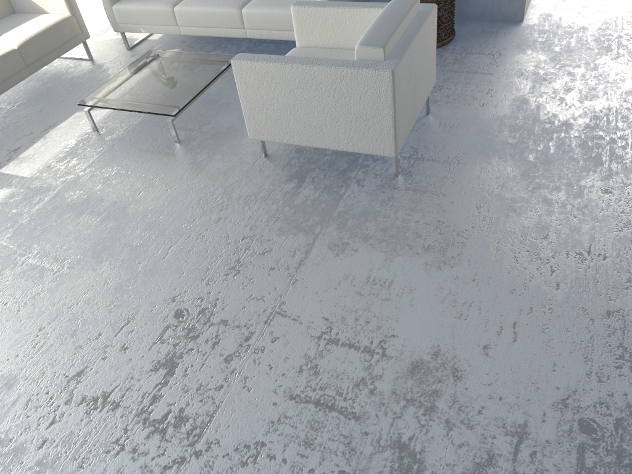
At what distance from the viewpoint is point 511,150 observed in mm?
2762

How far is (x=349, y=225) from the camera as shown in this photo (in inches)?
98.3

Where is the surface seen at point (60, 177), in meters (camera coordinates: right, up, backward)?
(-1.45, 0.34, -3.12)

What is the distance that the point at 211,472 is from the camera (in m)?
1.72

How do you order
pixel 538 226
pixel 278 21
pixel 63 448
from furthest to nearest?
pixel 278 21, pixel 538 226, pixel 63 448

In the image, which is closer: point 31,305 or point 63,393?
point 63,393

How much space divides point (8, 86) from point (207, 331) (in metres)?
2.69

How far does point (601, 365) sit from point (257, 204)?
5.34 ft

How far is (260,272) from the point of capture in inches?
92.4

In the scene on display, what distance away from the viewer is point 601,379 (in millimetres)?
1781

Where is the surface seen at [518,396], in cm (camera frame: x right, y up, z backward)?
(66, -52, -178)

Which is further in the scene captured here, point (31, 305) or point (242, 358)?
point (31, 305)

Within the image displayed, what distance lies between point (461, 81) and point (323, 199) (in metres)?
1.33

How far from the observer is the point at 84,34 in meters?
4.23

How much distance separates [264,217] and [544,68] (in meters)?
2.02

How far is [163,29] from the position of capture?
411 cm

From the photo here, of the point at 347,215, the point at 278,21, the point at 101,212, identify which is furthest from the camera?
the point at 278,21

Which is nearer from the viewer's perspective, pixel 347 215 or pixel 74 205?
pixel 347 215

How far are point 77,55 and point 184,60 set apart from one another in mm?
1397

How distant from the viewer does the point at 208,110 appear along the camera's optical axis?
137 inches

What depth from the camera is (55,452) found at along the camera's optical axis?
184cm

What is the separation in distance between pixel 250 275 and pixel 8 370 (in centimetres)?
100

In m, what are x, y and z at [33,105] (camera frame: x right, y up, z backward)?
(-2.00, 0.93, -3.87)
